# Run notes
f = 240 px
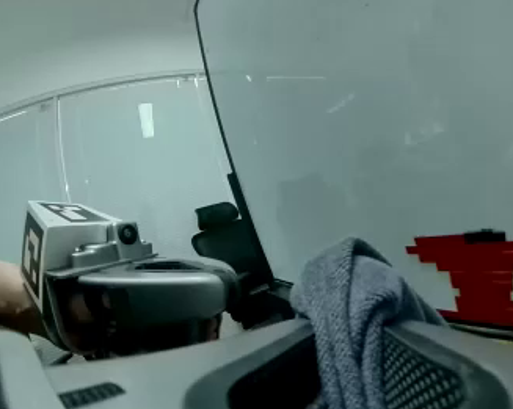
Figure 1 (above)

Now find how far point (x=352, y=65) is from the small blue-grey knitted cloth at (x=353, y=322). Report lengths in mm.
253 millimeters

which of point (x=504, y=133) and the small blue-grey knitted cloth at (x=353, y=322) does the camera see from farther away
Point (x=504, y=133)

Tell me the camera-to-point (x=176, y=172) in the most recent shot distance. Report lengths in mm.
1766 millimeters

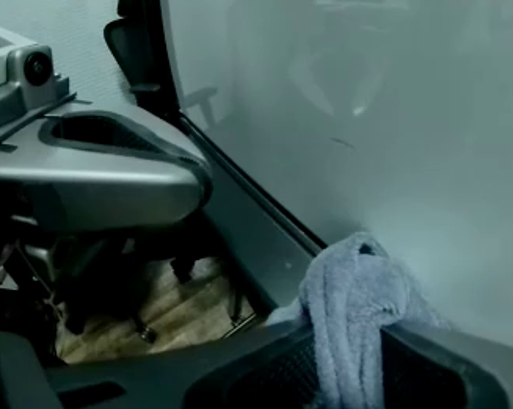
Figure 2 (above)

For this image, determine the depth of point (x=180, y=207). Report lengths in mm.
111 millimeters

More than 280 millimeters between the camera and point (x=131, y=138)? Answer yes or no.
No

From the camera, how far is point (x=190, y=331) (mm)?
773 millimeters

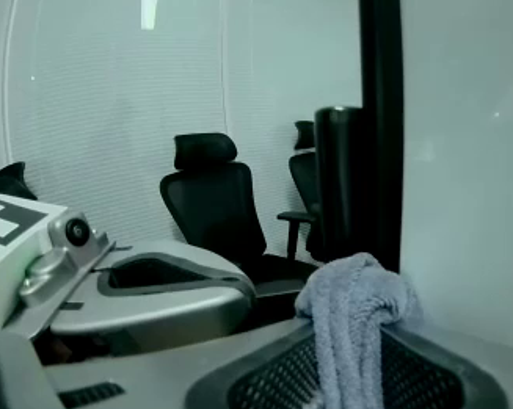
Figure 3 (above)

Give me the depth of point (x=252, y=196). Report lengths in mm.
1372 millimeters

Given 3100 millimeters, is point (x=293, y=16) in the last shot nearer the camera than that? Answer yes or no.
Yes

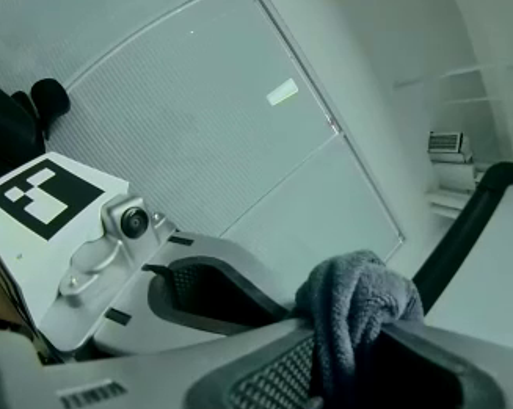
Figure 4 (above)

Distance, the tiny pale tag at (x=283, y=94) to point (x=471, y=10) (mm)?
1580 millimeters

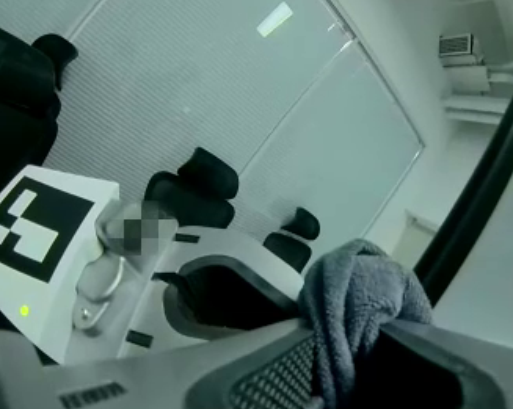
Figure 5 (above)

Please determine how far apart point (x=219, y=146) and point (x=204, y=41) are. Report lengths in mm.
529 millimeters

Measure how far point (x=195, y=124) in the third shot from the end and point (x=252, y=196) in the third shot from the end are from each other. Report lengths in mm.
488 millimeters

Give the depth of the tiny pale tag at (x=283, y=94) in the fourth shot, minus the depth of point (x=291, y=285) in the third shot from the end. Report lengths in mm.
526 millimeters

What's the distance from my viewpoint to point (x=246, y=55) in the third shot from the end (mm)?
1264 millimeters

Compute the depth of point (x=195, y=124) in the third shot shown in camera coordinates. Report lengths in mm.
1261 millimeters

